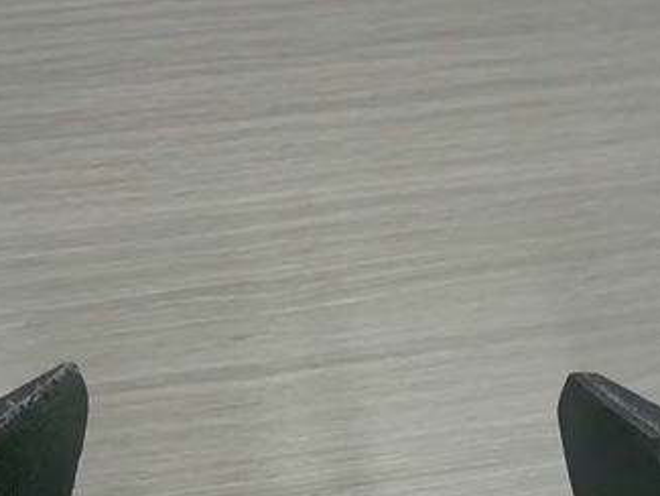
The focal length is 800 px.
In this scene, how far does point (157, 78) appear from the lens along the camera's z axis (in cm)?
48.4

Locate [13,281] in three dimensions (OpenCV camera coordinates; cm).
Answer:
(-17.0, 1.8, 43.2)

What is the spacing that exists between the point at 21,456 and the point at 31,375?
0.316m

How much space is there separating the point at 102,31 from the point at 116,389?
0.224 metres

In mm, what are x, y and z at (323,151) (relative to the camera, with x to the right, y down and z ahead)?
(-3, -55, 467)

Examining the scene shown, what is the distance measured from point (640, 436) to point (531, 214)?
353mm

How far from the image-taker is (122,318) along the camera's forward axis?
42.5 cm

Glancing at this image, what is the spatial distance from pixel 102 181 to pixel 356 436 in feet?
0.662

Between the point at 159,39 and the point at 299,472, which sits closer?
the point at 299,472

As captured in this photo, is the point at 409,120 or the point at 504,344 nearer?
the point at 504,344

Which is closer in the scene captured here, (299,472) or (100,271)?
(299,472)

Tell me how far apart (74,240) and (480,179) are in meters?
0.231

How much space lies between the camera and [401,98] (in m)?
0.482

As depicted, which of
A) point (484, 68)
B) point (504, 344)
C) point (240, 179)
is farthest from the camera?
point (484, 68)

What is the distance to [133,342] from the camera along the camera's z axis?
0.420m

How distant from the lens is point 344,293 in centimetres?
43.3

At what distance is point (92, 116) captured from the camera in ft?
1.552

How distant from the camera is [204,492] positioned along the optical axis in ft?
1.282

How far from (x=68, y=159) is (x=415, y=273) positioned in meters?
0.208

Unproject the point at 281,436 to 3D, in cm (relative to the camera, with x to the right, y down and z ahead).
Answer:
(-2.5, 9.6, 40.2)

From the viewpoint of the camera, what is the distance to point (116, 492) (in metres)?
0.390

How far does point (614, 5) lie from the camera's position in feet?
1.686

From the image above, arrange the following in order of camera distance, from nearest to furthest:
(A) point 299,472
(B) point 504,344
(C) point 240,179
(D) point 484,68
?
(A) point 299,472
(B) point 504,344
(C) point 240,179
(D) point 484,68
